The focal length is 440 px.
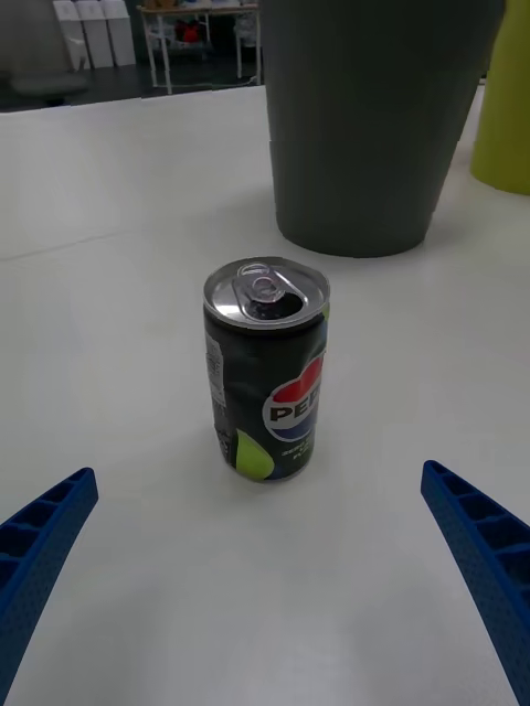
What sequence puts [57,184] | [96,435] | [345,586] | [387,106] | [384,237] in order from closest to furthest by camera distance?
[345,586] → [96,435] → [387,106] → [384,237] → [57,184]

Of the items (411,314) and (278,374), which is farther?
(411,314)

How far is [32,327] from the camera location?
0.33 m

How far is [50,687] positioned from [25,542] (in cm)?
9.2

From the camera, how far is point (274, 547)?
203 millimetres

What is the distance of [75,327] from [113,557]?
189mm

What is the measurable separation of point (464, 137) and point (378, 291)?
0.50 meters

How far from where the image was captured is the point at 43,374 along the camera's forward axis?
292 millimetres

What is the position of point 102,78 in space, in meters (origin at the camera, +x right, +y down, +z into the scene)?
(-1.691, -2.906, 4.510)

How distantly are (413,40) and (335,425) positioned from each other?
25.9 centimetres

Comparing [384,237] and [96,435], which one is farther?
[384,237]

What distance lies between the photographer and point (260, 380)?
0.591ft

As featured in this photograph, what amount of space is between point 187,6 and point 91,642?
17.247ft

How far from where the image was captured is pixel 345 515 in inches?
8.43

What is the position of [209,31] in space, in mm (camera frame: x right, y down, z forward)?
(-588, -3529, 4673)

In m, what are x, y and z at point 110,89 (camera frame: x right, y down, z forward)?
(-1.449, -2.529, 4.089)

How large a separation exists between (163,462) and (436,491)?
0.495ft

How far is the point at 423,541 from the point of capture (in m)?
0.20

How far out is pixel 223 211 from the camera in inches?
19.10

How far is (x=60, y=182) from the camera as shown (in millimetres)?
552

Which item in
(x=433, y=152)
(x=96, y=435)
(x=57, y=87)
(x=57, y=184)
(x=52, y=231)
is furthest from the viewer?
(x=57, y=87)

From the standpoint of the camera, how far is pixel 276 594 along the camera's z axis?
0.616 ft

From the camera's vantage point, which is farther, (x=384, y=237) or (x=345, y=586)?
(x=384, y=237)
